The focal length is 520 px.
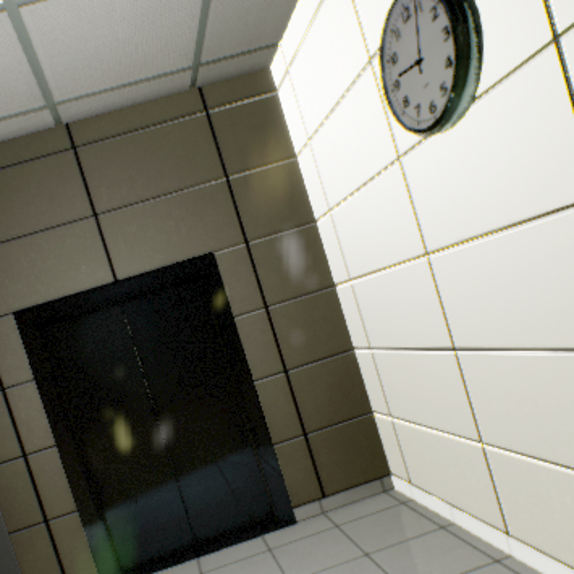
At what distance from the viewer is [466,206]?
96.3 inches

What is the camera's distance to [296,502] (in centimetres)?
379

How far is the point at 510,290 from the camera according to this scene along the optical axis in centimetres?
232

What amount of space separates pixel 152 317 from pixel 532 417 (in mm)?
2505

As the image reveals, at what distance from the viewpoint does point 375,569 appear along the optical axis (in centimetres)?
287

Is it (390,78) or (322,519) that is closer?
(390,78)

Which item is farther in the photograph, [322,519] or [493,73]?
[322,519]

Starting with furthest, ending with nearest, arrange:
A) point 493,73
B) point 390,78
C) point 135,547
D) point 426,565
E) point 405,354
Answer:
point 135,547 → point 405,354 → point 426,565 → point 390,78 → point 493,73

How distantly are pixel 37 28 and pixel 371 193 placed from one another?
197cm

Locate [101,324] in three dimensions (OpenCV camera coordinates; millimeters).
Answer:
(-1387, 279, 3676)

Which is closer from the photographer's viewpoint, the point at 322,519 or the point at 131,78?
the point at 131,78

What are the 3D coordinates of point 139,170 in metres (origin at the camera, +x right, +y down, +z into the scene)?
(-1.08, -0.83, 3.78)

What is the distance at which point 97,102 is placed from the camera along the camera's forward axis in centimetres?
358

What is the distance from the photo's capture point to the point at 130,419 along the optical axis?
3.65 m

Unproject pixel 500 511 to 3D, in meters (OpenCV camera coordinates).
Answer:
(1.08, 1.18, 2.78)

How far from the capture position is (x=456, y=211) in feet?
8.25

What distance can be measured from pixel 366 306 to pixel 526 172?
1666 mm

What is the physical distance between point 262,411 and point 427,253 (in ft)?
5.53

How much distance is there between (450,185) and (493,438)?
1234mm

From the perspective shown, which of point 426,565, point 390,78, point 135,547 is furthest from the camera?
point 135,547

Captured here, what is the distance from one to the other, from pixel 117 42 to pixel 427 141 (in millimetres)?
1808

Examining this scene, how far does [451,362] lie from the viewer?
285 centimetres

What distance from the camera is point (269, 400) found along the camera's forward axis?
383 centimetres
